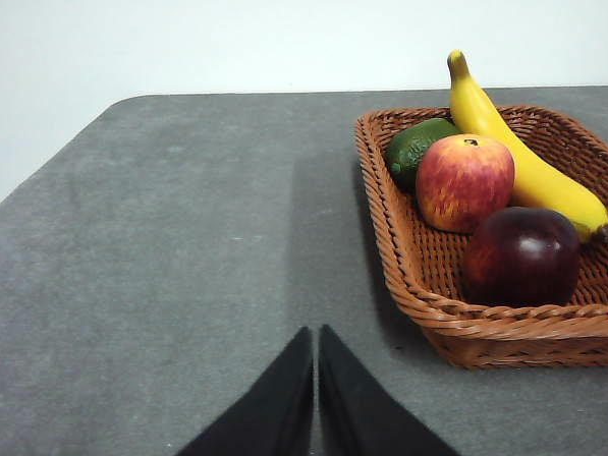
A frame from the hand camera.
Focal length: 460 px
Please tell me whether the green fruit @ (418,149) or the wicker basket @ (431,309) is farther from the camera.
the green fruit
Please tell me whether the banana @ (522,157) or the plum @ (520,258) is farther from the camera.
the banana
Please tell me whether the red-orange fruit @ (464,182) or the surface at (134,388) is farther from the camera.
the red-orange fruit @ (464,182)
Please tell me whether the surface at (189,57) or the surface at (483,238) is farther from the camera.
the surface at (189,57)
